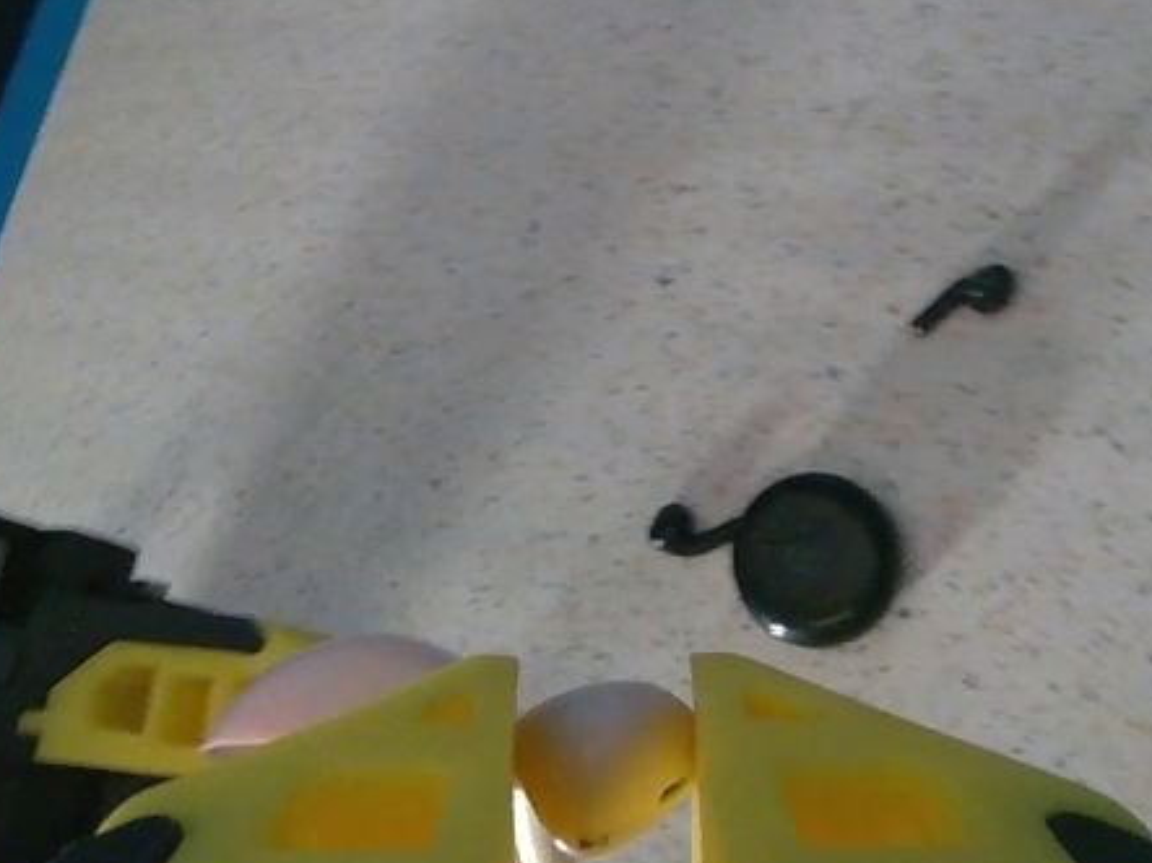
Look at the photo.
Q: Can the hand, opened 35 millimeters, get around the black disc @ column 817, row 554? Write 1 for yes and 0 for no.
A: 0
